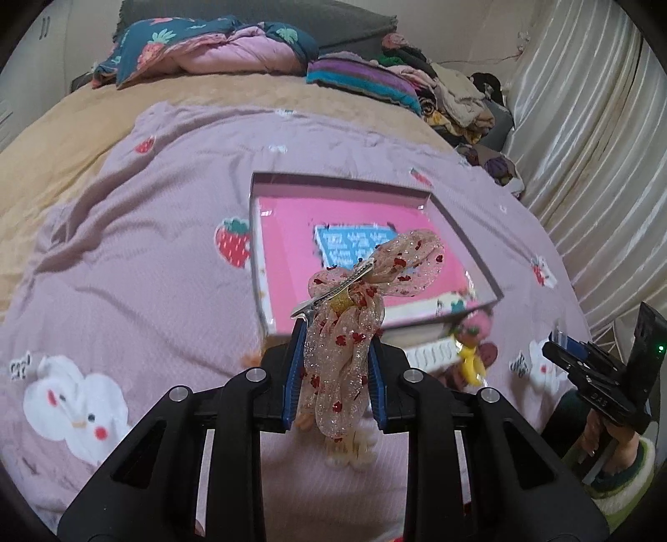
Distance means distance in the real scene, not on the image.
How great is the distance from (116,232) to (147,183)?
8.1cm

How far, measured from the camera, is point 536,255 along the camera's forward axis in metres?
0.47

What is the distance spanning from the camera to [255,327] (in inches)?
8.71

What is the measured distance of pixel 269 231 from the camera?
0.30 meters

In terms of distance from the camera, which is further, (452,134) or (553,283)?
(452,134)

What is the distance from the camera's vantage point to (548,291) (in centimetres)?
42.7

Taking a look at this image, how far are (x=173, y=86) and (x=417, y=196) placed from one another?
0.95 meters

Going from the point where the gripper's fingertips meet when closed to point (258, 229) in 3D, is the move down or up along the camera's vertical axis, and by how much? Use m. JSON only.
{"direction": "up", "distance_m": 0.079}

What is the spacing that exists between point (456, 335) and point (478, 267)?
12.9 centimetres

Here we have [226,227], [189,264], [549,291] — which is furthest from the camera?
[549,291]

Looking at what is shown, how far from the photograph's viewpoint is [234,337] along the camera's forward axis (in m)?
0.21

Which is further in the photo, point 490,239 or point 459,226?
point 490,239

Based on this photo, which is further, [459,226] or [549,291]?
[549,291]

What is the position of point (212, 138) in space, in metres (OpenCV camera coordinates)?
(-0.222, -0.235, 0.393)

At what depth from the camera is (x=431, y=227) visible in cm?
41.1

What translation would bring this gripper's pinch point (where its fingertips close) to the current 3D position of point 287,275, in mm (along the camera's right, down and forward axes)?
(-47, -24, 133)

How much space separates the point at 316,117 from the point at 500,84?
200.4 centimetres

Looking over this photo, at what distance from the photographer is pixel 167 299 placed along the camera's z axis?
0.675ft

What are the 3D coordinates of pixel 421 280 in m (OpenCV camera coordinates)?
(0.044, 0.007, 0.124)

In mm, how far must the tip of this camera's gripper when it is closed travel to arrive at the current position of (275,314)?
115

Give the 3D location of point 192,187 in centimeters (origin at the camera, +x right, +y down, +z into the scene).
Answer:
(-18.9, -10.6, 29.8)

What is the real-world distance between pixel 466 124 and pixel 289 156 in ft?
5.45

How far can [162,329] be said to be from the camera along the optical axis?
186 mm

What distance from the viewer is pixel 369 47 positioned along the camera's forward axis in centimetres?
144.2

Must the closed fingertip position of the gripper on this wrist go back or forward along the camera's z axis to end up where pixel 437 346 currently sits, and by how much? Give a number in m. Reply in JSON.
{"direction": "forward", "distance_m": 0.091}

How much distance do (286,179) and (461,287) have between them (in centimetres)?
28.6

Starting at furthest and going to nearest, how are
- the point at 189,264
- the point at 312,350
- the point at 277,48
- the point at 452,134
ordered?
the point at 452,134
the point at 277,48
the point at 189,264
the point at 312,350
